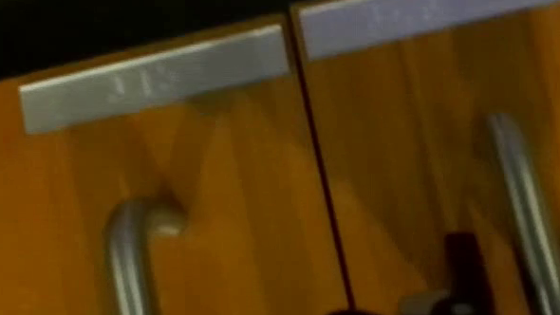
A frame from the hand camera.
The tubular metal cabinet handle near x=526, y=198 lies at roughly 14 cm from the camera.
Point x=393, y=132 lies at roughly 18 cm from the camera.
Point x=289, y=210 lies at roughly 19 cm from the camera.
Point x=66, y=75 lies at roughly 21 cm from the camera.
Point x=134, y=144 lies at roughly 20 cm from the camera.
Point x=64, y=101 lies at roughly 21 cm from the camera.
